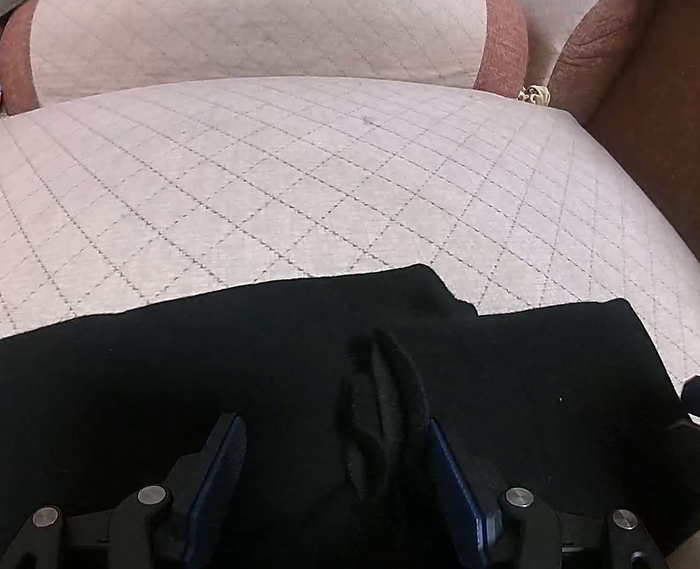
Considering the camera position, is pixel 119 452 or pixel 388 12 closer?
pixel 119 452

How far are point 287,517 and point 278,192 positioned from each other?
19.1 cm

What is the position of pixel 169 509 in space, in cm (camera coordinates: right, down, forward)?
(-3.8, 4.7, 6.4)

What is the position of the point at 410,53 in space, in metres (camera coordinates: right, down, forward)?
(0.081, -0.310, 0.438)

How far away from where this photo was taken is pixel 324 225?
22.2 cm

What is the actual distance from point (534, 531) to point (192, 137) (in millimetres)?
318

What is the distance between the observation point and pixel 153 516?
5.9 centimetres

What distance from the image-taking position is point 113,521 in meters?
0.055

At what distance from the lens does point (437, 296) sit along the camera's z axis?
16.7 cm

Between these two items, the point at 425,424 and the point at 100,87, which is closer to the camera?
the point at 425,424

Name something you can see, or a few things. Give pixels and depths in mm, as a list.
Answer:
- black pants (103, 423): 106 mm
- pink quilted sofa seat (275, 174): 249 mm
- small raised wrinkle (381, 411): 121 mm
- pink backrest cushion (263, 32): 390 mm

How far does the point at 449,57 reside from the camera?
1.465 feet

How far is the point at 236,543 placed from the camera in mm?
91

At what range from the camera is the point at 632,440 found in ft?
0.402

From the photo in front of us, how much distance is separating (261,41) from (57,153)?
276 millimetres

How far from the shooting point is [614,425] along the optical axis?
5.03 inches

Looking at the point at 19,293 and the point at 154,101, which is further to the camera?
the point at 154,101

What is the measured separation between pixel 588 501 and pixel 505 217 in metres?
0.199
